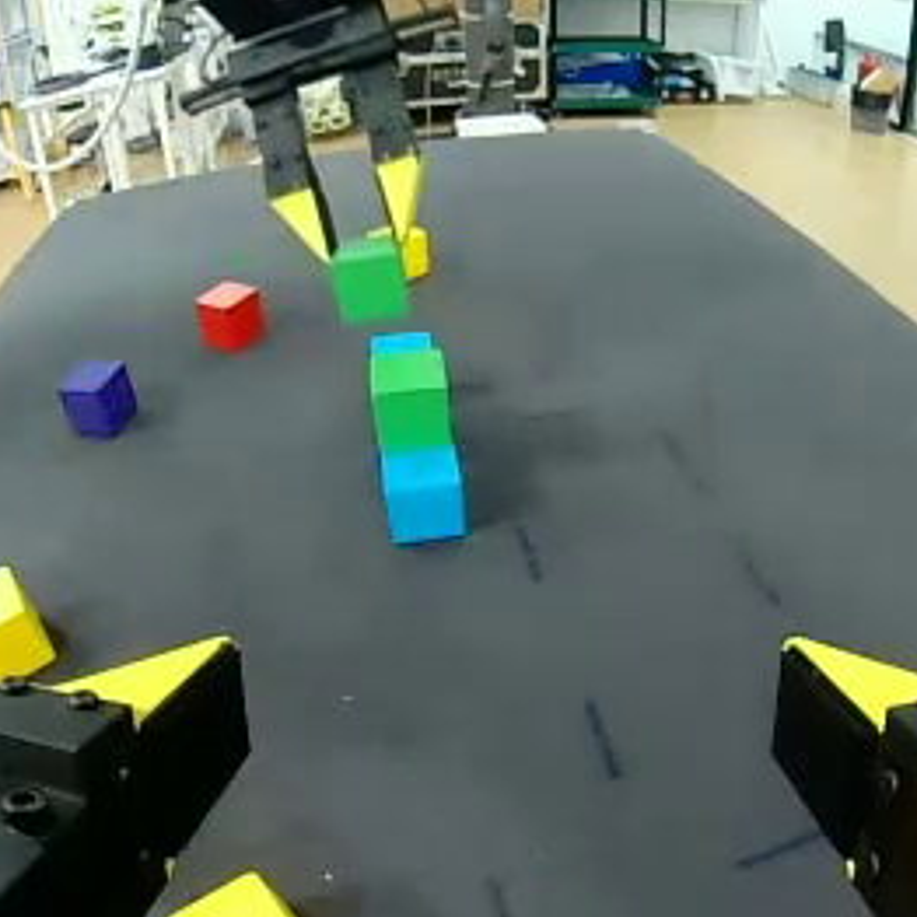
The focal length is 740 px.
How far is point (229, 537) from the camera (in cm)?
29.5
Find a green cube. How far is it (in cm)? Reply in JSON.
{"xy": [411, 390], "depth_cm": 28.3}
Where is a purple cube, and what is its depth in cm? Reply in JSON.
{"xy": [99, 390], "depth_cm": 33.7}
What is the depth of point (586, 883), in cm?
17.7
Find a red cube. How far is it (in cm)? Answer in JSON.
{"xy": [229, 313], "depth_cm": 41.0}
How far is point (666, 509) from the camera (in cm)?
31.2
